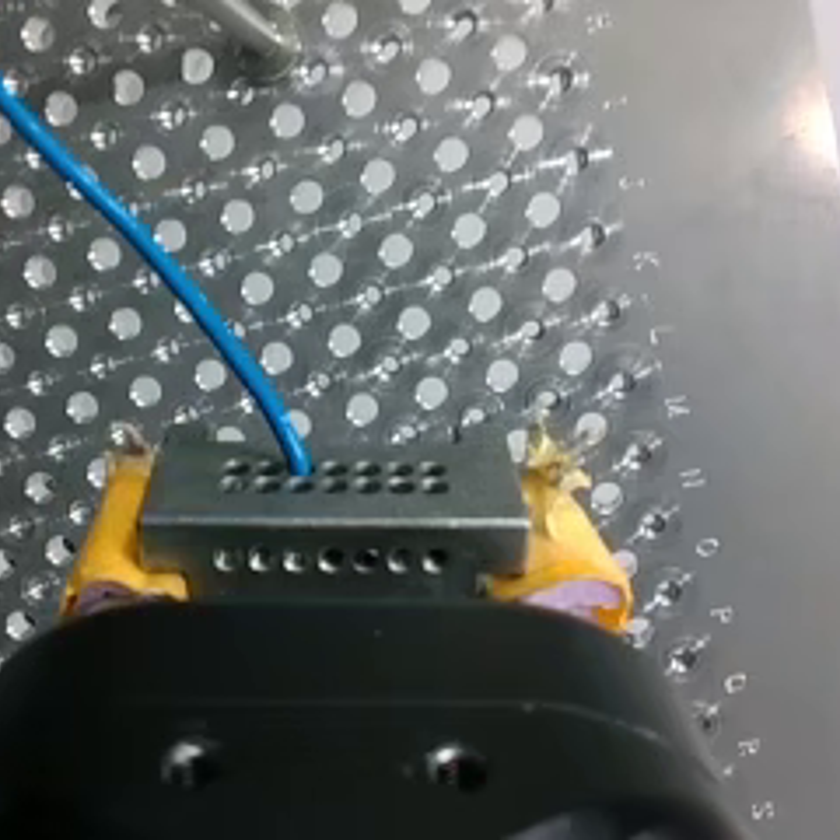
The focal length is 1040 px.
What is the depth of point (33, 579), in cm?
32.2
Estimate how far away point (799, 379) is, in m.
0.277
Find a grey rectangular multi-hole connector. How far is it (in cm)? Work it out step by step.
Location: (400, 523)
Opposite edges: (141, 518), (526, 518)
Size in the image = 526 − 141 = 385 px
Actual size ≈ 4.3 cm
Distance from the camera = focal length × actual size ÷ size in the image = 1040 × 4.3 ÷ 385 = 11.6 cm
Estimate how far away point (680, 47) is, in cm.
26.5
